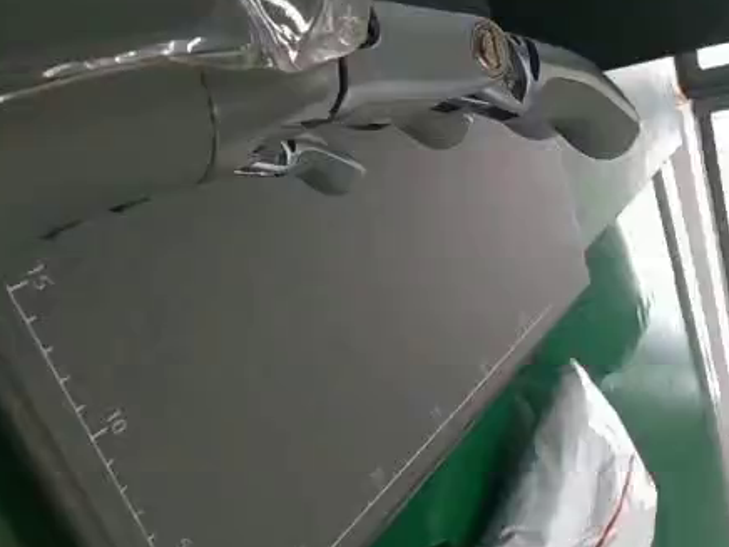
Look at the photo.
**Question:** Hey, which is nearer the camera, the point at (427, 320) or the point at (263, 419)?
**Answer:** the point at (263, 419)

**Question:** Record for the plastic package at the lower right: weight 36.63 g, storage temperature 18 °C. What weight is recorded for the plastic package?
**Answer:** 36.63 g

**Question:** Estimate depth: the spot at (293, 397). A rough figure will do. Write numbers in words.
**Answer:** thirty centimetres

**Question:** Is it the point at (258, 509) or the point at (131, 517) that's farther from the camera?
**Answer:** the point at (258, 509)

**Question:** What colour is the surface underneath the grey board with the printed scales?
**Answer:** The surface underneath the board is green.

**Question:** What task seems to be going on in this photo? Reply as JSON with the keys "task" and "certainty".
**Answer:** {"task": "handling or sorting a plastic-wrapped package near a board marked with scales", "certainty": "low"}

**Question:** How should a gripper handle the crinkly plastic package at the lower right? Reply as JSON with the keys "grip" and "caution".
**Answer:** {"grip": "close gently around the middle of the package", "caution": "the soft plastic may slip or tear if squeezed too hard"}

